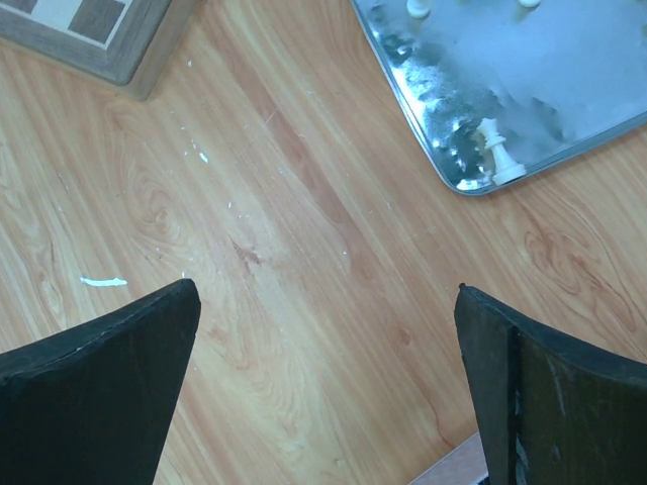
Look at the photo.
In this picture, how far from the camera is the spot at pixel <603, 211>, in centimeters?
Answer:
It's 25.5 cm away.
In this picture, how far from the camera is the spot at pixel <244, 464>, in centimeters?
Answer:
It's 26.7 cm away.
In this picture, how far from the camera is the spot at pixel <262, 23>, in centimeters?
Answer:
It's 30.3 cm away.
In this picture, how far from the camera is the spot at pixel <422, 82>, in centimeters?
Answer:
It's 27.7 cm away.
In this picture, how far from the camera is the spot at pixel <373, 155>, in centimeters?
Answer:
It's 28.0 cm away.
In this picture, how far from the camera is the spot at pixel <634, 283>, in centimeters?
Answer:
It's 24.8 cm away.
